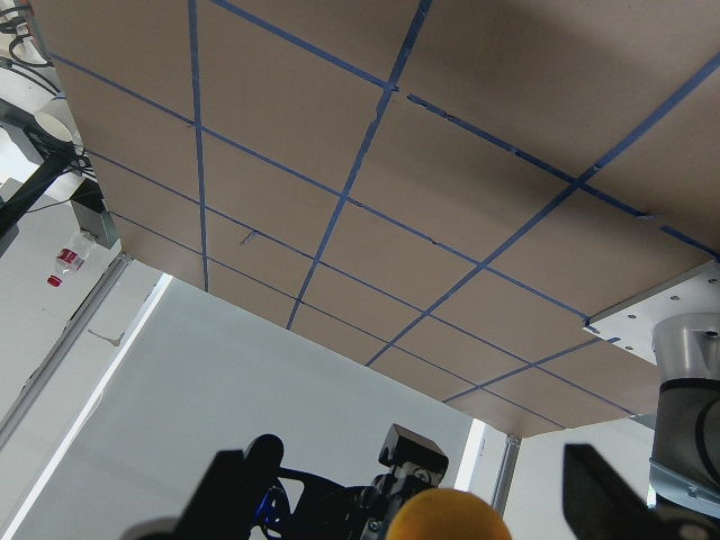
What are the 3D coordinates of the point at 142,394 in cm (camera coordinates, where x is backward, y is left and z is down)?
(-232.9, 98.0, 55.3)

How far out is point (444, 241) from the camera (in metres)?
0.80

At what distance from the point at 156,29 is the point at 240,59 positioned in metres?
0.11

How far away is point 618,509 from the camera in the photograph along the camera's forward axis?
0.11 meters

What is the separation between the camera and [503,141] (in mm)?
586

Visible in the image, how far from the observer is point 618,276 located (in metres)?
0.71

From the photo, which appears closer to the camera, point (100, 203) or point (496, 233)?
point (496, 233)

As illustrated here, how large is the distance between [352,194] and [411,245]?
5.31 inches

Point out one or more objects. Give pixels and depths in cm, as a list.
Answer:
- cap (54, 280): 135.1 cm

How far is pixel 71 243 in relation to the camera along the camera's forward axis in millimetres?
1379

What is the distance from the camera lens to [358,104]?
0.62m

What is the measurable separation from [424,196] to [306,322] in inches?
27.07

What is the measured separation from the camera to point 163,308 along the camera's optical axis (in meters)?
2.46

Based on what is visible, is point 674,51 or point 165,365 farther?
point 165,365

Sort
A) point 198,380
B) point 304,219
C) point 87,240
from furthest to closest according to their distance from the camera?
point 198,380
point 87,240
point 304,219

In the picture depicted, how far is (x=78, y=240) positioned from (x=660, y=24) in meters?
1.40

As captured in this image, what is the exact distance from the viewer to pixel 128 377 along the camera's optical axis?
92.31 inches

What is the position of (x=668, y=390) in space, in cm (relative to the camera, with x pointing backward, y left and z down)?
(-68.5, -40.2, 15.9)
